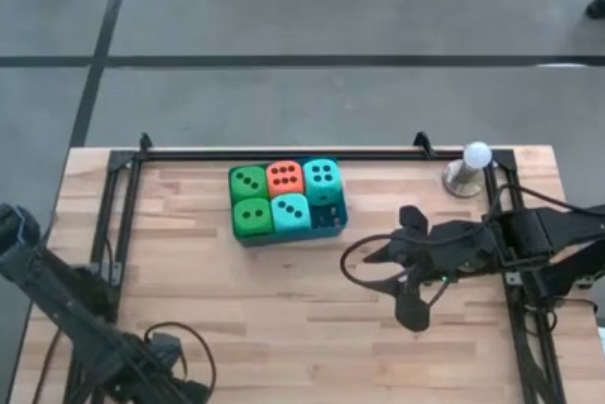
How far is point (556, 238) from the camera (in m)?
0.61
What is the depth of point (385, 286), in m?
0.72
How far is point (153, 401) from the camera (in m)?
0.66
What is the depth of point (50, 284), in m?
0.64
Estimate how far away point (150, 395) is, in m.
0.66
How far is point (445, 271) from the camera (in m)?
0.67
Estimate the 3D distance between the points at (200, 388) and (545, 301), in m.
0.65
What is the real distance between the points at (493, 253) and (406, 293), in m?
0.13
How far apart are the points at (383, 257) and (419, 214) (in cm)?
8.9
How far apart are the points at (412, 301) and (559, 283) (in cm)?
37.0
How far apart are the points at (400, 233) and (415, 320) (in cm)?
12.3
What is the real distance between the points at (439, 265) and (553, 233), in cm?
14.9
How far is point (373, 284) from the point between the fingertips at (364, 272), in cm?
3.7
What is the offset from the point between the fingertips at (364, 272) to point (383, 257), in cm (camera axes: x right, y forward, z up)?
3.0, -0.7, 2.5
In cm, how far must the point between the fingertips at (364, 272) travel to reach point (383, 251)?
4.9
